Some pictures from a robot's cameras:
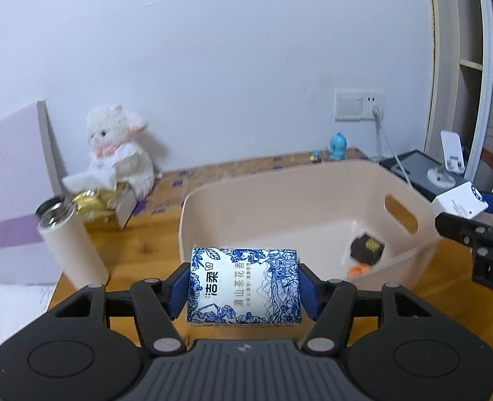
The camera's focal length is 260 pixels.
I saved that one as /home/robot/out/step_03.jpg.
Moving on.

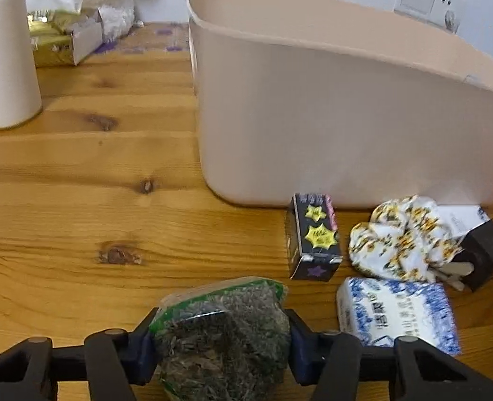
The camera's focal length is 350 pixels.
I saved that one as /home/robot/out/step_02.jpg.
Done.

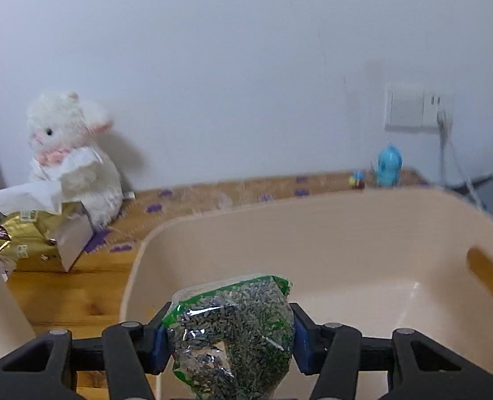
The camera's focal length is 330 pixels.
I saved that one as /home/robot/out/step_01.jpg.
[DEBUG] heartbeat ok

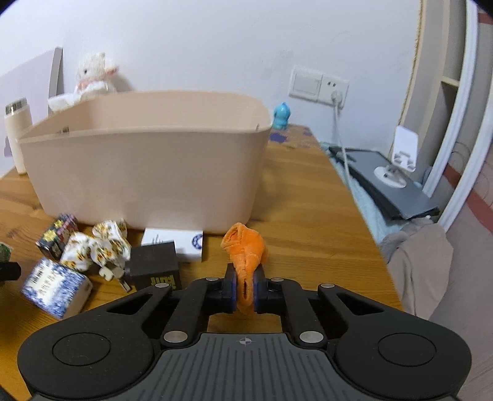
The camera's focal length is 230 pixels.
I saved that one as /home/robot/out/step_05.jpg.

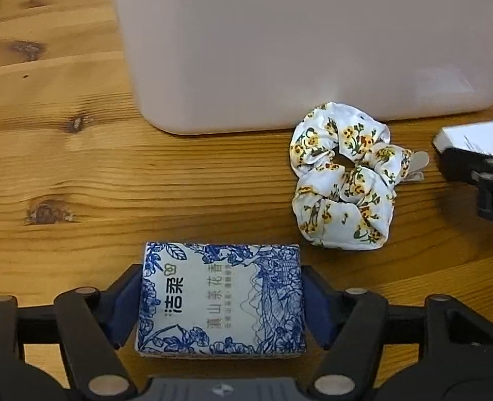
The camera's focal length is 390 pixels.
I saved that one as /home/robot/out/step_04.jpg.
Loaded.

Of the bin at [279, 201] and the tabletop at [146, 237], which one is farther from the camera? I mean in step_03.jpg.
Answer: The tabletop.
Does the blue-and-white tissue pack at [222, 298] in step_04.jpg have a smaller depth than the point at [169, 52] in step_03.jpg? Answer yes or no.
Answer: Yes.
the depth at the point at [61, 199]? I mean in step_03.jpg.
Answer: 29.5 cm.
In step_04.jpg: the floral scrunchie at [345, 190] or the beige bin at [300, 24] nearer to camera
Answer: The beige bin.
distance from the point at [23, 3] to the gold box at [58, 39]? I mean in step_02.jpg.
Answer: 15.9 cm.
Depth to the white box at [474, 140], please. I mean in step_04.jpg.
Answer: 21.6 cm.
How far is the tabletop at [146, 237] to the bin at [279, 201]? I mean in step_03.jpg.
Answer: 25.4 cm.
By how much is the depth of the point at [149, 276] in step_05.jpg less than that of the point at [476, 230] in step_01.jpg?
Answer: 9.4 cm.
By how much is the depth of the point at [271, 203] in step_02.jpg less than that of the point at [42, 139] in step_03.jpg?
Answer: 28.0 cm.
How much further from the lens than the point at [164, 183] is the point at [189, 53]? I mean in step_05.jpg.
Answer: 33.3 cm.
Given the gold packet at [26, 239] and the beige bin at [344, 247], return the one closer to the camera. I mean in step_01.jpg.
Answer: The beige bin.
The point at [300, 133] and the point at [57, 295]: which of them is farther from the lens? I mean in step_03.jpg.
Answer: The point at [300, 133].
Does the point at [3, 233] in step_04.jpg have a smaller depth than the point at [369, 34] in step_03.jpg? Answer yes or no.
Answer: Yes.
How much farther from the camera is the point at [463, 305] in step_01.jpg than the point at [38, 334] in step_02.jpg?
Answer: 11.3 cm.
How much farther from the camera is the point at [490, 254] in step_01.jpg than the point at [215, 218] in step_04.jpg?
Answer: 4.6 cm.
